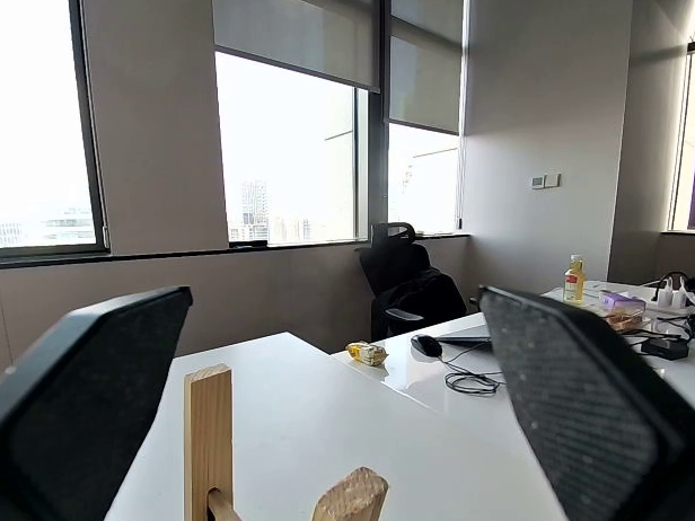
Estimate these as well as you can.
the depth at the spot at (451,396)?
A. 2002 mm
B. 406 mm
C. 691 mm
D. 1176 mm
C
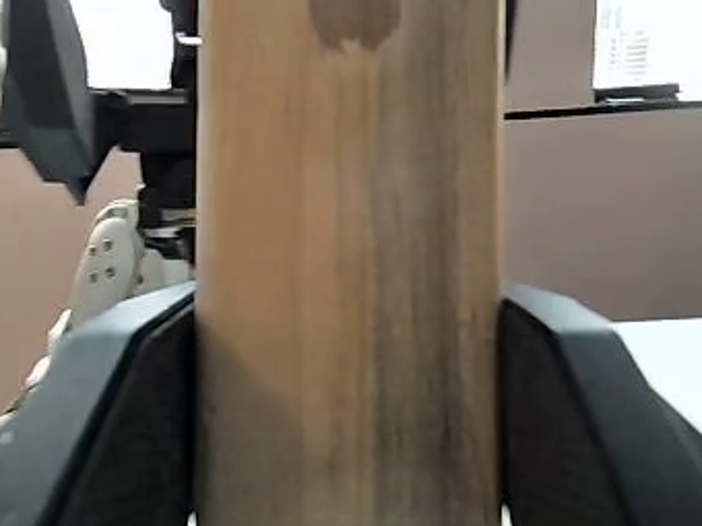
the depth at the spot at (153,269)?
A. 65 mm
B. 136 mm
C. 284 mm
C
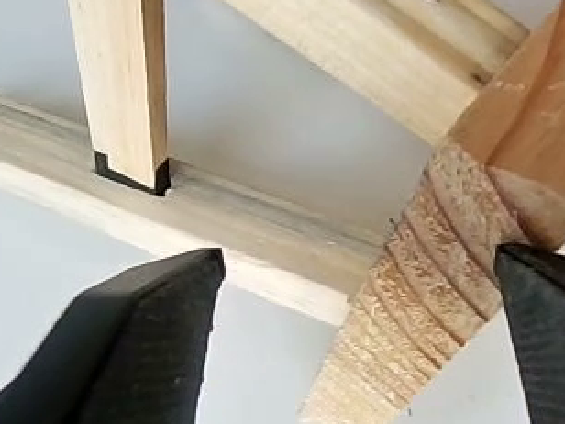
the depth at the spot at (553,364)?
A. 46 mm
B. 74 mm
B
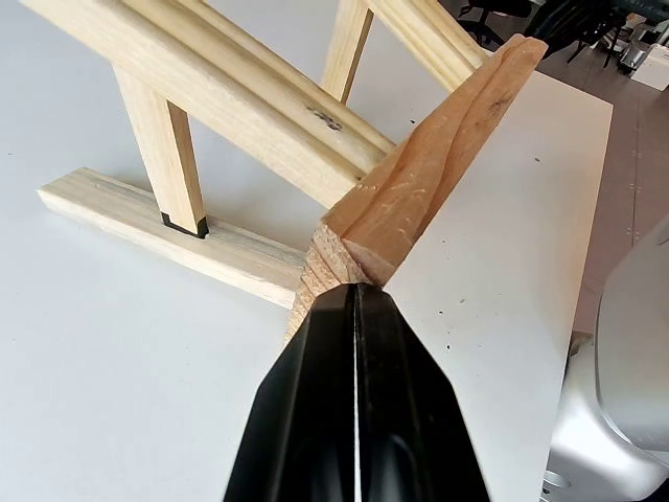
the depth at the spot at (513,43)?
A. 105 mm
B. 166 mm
B
